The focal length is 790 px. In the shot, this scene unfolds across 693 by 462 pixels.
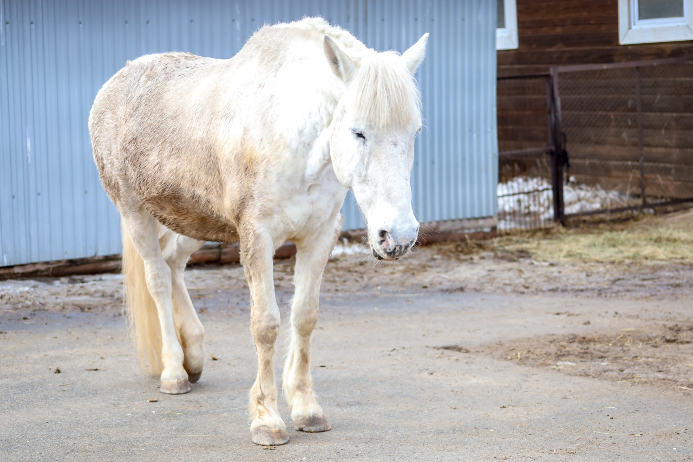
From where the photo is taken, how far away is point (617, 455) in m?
3.30

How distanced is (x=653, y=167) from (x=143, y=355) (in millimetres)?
9257

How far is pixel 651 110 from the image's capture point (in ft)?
38.1

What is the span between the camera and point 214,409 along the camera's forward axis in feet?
13.2

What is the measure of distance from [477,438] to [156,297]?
2000 millimetres

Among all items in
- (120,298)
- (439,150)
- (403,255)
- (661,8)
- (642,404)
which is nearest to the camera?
(403,255)

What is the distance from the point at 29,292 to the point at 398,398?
162 inches

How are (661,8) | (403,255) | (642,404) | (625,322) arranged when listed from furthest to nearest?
1. (661,8)
2. (625,322)
3. (642,404)
4. (403,255)

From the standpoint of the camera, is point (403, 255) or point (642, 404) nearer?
point (403, 255)

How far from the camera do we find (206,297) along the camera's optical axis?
6.94 meters

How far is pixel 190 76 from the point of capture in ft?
14.3

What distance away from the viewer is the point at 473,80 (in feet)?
32.1

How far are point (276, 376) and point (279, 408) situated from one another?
604 mm

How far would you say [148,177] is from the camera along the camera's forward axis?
13.9 ft

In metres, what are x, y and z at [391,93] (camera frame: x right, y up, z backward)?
(0.18, 0.55, -3.12)

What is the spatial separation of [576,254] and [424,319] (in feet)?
10.4

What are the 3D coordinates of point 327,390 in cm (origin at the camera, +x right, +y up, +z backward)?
(-10, -88, -436)

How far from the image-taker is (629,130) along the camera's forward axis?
39.1 feet

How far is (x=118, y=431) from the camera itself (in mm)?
3641

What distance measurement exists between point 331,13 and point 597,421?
6334 mm

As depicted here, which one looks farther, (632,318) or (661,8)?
(661,8)

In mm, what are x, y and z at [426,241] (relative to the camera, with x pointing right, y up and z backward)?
(975, -131, -9547)

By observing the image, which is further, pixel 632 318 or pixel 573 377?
pixel 632 318
